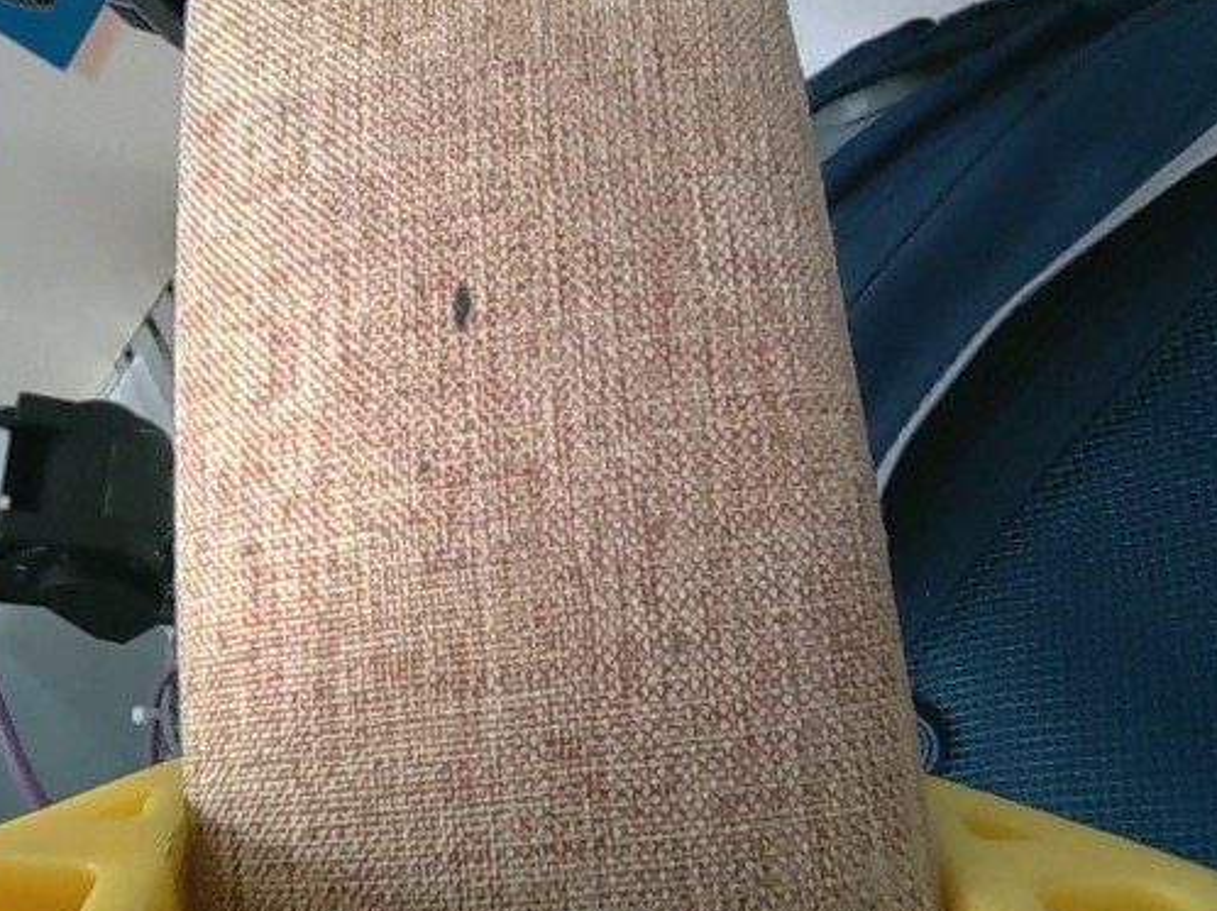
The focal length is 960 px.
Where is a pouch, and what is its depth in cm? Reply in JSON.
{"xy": [516, 431], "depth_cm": 7.4}
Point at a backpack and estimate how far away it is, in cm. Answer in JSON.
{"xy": [1115, 528], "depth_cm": 17.6}
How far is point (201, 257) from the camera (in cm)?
8.3
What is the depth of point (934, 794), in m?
0.084
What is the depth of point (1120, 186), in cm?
19.5
